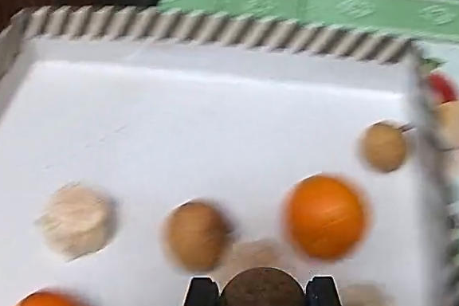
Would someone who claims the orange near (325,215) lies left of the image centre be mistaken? yes
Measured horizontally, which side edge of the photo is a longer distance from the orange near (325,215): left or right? left
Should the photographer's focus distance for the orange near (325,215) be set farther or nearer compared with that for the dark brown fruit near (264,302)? farther
